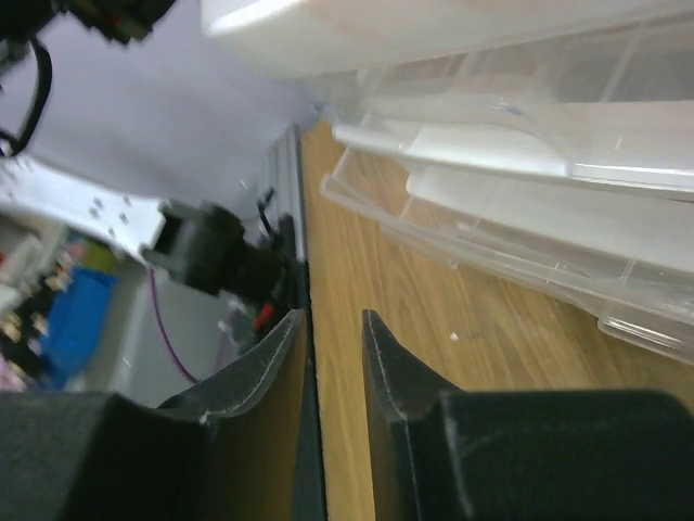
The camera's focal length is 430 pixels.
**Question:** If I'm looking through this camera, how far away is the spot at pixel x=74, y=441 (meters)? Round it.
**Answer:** 0.03 m

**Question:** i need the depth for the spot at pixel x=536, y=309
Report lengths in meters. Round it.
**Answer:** 0.27 m

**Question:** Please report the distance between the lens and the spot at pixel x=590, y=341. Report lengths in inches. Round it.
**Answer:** 9 in

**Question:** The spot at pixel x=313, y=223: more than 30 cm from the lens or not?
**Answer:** Yes

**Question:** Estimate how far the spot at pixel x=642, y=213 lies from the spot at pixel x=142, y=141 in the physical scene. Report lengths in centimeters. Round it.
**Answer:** 68 cm

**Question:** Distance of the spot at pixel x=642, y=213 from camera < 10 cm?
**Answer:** No

